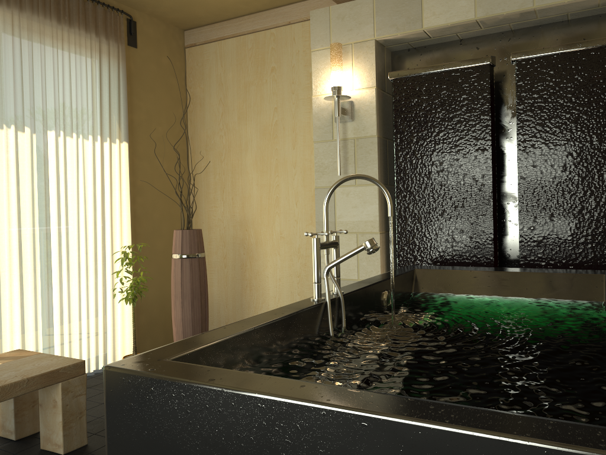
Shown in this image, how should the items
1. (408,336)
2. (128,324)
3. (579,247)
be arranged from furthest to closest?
(128,324)
(579,247)
(408,336)

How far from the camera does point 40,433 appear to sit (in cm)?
244

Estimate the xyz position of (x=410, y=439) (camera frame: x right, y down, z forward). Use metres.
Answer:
(0.17, 0.34, 0.81)

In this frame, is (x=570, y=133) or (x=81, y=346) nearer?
(x=570, y=133)

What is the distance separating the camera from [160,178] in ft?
13.9

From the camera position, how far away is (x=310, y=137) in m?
3.95

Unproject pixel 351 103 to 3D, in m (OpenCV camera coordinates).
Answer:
(0.32, -0.76, 3.42)

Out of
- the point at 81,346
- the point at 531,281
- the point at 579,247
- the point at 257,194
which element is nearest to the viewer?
the point at 531,281

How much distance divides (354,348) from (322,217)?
1.94 metres

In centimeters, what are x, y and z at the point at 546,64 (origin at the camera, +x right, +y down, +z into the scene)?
(133, -85, 288)

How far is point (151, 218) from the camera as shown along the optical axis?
13.6 ft

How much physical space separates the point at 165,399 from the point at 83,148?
2910 millimetres

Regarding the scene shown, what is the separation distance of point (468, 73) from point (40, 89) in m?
2.63

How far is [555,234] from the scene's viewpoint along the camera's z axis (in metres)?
2.88

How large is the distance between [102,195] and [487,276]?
260cm

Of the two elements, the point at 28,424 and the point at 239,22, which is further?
the point at 239,22

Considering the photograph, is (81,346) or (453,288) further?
(81,346)

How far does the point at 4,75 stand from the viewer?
10.2 ft

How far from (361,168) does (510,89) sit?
1.03 m

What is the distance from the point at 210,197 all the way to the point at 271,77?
112cm

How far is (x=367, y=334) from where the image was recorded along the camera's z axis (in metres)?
1.83

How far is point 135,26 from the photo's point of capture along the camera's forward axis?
403 centimetres

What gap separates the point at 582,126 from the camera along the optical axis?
2.80m
